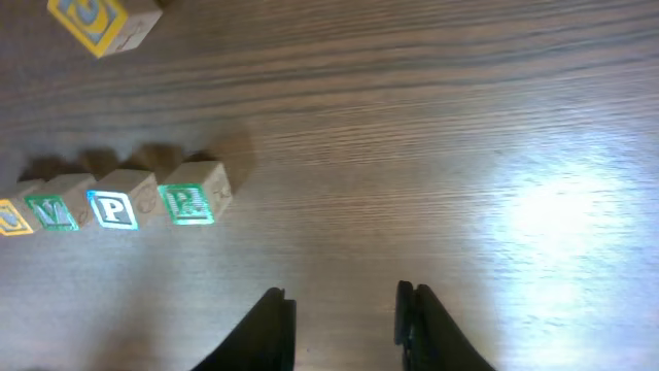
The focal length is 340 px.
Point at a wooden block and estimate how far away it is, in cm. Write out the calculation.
Pixel: (196, 190)
Endpoints: (161, 196), (230, 190)
Span in the image = √((230 − 161)² + (196 − 190)²) = 69 px
Actual span ≈ 4.3 cm
Depth = focal length × actual span ÷ span in the image = 340 × 4.3 ÷ 69 = 21.2 cm
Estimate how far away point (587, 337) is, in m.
0.26
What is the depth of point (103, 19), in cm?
15.8
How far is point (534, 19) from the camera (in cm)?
16.1
